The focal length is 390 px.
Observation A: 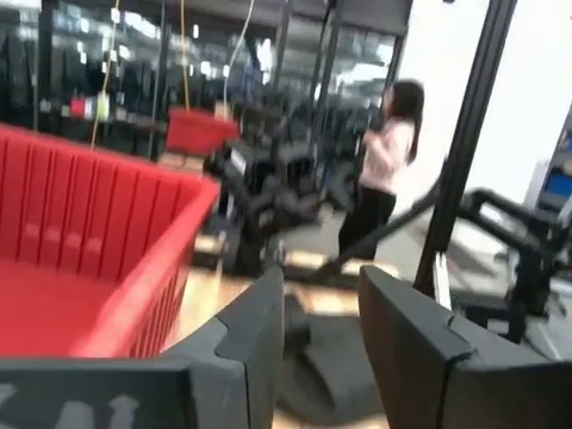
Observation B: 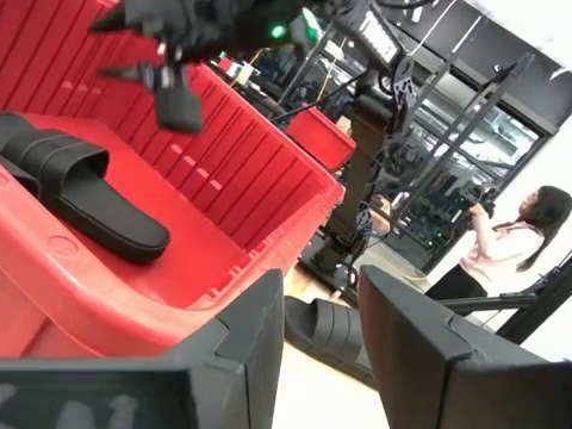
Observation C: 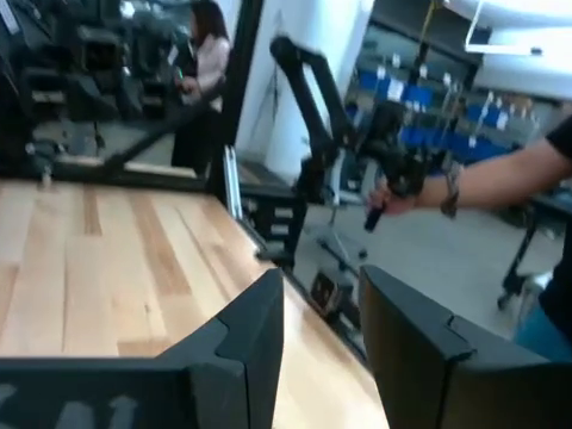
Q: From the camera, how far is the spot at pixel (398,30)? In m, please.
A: about 4.55 m
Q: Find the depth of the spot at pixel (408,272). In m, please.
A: about 2.66 m
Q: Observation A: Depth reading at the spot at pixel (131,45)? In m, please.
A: about 4.17 m
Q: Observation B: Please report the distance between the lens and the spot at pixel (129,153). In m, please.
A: about 0.70 m
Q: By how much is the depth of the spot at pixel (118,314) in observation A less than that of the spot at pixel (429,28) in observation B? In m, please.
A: 3.51 m
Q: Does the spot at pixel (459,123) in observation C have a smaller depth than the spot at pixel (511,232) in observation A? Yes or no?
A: no
